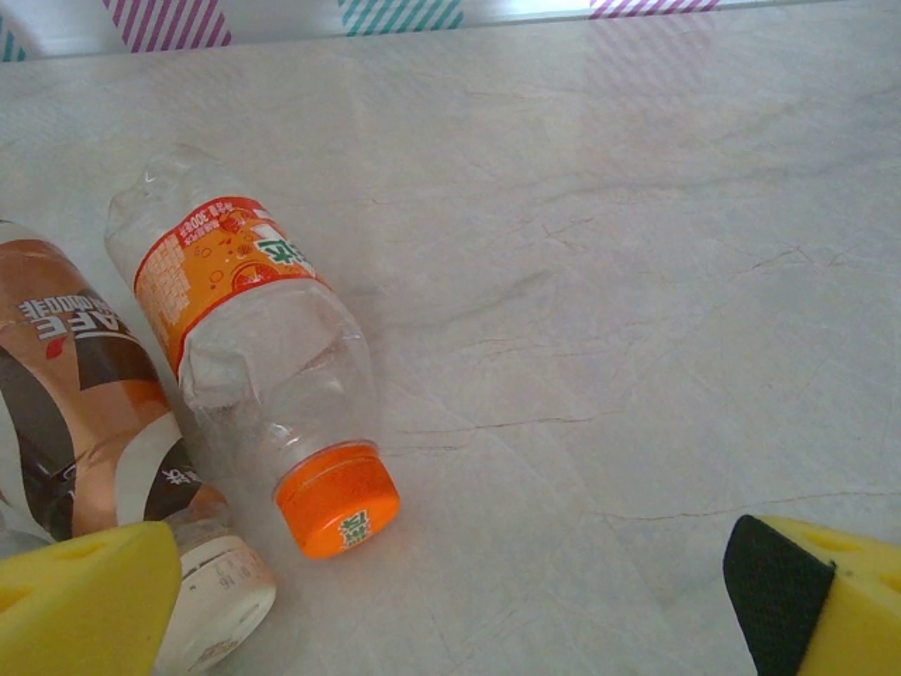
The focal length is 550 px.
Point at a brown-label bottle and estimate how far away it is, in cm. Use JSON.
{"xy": [85, 409], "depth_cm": 14.5}
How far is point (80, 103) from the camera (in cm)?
37.4
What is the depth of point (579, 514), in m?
0.163
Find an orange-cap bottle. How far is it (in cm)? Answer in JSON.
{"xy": [261, 338], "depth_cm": 16.2}
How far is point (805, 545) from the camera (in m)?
0.076
